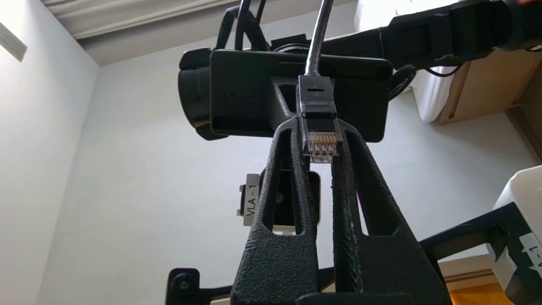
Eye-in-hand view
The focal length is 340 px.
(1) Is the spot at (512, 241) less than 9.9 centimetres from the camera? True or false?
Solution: False.
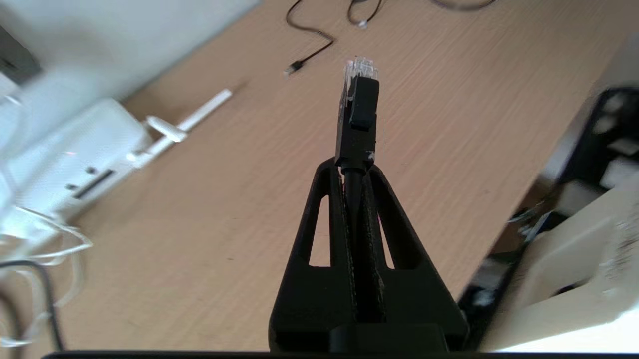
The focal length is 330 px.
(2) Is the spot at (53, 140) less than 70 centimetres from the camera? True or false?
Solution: True.
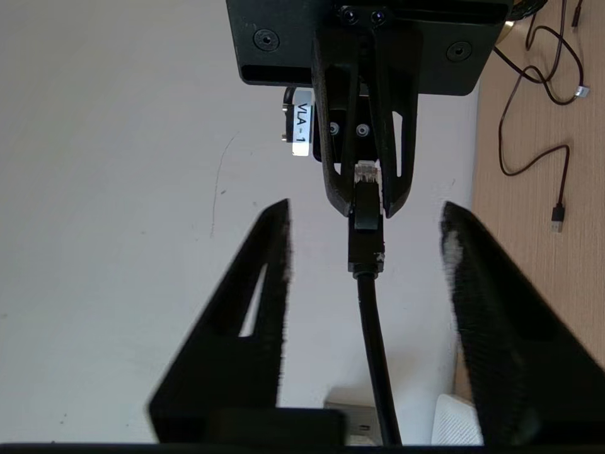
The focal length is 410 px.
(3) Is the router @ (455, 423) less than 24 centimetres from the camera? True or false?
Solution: False.
